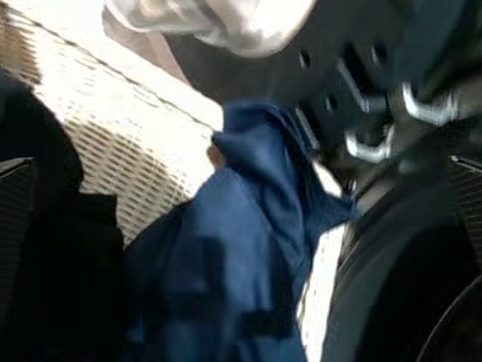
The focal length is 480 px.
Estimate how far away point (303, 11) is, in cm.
20.8
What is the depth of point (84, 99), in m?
0.310
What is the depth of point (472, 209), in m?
0.102
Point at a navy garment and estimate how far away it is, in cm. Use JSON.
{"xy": [217, 275], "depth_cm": 26.9}
